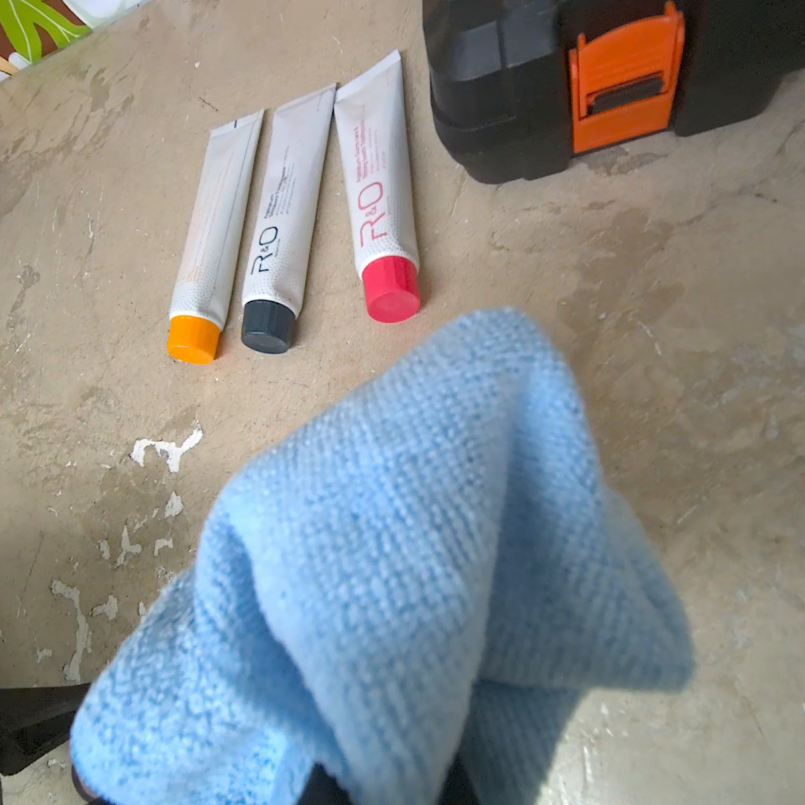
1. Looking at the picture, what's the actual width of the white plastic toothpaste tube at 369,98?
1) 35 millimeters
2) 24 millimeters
1)
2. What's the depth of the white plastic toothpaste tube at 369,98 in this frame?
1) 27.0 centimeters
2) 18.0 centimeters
1)
